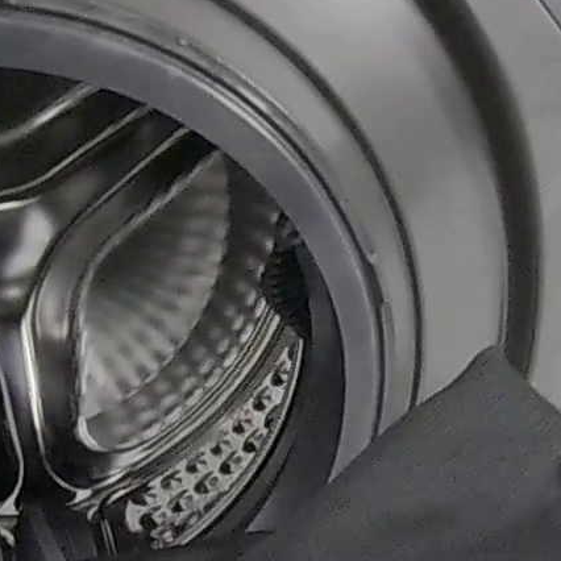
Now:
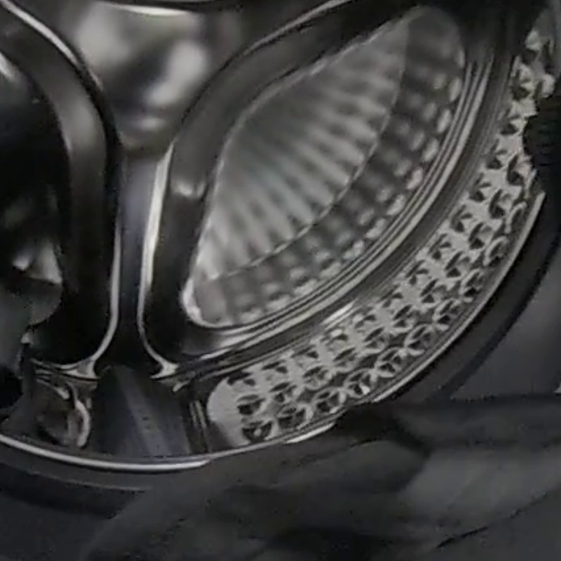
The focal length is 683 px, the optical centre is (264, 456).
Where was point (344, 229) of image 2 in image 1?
[204, 353]
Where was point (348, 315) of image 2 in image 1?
[226, 424]
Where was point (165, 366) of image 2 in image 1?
[77, 493]
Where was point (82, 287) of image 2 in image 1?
out of view
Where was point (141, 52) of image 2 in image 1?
out of view
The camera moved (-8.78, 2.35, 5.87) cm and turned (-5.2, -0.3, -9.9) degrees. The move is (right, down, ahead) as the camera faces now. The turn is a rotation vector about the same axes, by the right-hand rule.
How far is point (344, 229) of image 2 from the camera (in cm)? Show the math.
Same point in image 1: (204, 353)
Lens distortion: too large to triangulate
Depth ≈ 52.2 cm
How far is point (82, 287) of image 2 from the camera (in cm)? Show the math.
Same point in image 1: out of view, so can't triangulate
Depth ≈ 49.8 cm
